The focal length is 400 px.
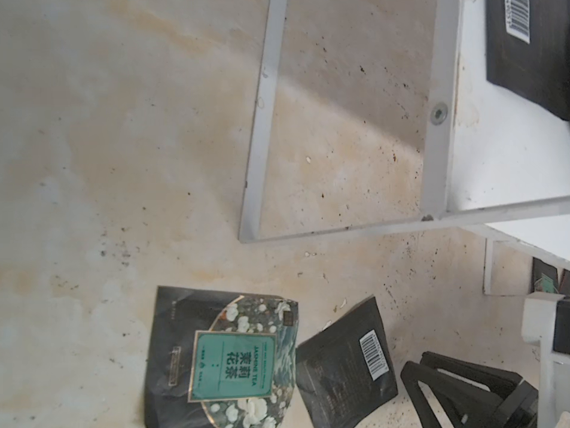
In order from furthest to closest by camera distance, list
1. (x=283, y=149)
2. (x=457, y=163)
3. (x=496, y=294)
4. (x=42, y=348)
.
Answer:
(x=496, y=294)
(x=283, y=149)
(x=42, y=348)
(x=457, y=163)

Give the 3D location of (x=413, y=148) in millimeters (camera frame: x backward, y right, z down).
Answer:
(-361, 120, -57)

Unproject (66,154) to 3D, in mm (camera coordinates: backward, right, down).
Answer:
(-232, -100, -25)

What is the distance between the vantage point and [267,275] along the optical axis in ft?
0.909

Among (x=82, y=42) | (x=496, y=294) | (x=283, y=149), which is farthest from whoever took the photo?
(x=496, y=294)

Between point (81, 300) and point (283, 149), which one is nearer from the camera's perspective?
point (81, 300)

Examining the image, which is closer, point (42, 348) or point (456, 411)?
point (42, 348)

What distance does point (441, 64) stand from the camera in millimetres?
148

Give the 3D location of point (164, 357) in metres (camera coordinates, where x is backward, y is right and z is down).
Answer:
(-0.239, -0.063, 0.075)

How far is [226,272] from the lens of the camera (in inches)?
10.39

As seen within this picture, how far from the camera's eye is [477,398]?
0.230m

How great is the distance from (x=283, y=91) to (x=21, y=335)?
194 mm

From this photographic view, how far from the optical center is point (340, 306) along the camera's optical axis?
0.997 ft

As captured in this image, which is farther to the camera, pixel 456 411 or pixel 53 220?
pixel 456 411

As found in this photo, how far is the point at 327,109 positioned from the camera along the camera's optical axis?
1.035 ft

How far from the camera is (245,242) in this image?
270mm

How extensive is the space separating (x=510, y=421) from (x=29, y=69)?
311 millimetres

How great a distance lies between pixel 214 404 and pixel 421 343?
19.2cm

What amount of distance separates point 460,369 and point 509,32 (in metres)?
0.213

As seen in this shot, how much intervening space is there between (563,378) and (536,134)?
133mm

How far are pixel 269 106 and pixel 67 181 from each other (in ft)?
0.402

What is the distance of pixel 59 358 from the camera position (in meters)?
0.220

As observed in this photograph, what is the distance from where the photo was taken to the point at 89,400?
0.730 ft
